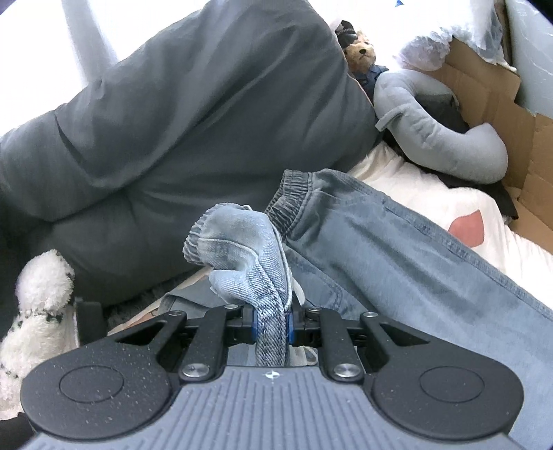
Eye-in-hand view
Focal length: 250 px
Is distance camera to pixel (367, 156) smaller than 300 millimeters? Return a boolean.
false
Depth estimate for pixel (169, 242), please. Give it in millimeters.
~406 millimeters
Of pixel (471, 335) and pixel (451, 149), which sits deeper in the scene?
pixel (451, 149)
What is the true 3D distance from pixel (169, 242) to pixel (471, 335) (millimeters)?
~472 millimeters
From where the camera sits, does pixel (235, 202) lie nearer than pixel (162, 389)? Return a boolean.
false
